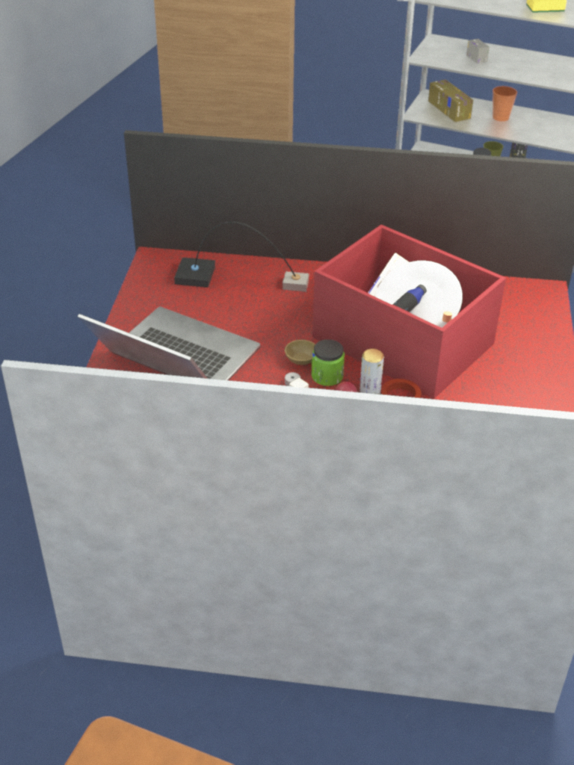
If I'm looking through this camera, how far away is the jar at pixel (x=327, y=362) in metres?

2.64 m

distance camera the can at pixel (x=371, y=371)
(in metres)

2.59 m

Calculate the distance from the laptop at pixel (x=181, y=337) to the point at (x=238, y=199). (in metres)

0.49 m

How far into the scene is the point at (x=407, y=295), counting from the camera in metres?

2.67 m

What is the distance between the jar at pixel (x=327, y=362) and the bowl at pixel (x=300, y=352), measured point to point in metres?

0.17 m

Find the distance between the point at (x=418, y=465) and the can at pixel (x=371, y=371). (in metres)

0.45 m

